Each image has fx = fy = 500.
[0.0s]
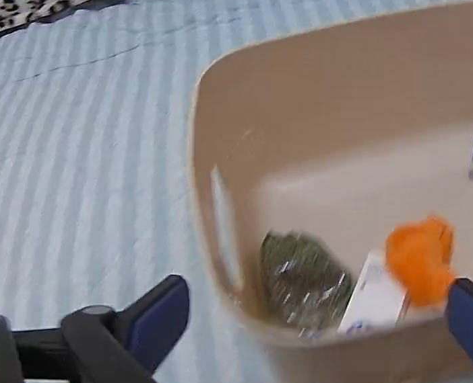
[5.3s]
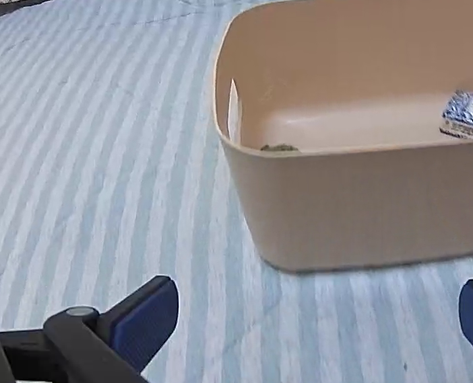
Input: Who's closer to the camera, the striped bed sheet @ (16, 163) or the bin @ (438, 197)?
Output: the bin
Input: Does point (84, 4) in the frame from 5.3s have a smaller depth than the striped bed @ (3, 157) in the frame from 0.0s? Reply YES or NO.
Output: NO
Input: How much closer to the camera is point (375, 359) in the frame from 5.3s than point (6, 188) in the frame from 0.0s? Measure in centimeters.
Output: 14 cm
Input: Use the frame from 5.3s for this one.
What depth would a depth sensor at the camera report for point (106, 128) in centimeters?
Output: 48 cm
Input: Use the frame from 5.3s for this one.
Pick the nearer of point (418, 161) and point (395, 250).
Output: point (418, 161)
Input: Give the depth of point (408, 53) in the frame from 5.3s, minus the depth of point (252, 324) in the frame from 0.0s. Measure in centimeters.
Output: 24 cm
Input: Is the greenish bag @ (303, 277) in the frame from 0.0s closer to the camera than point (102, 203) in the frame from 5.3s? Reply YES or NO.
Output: YES
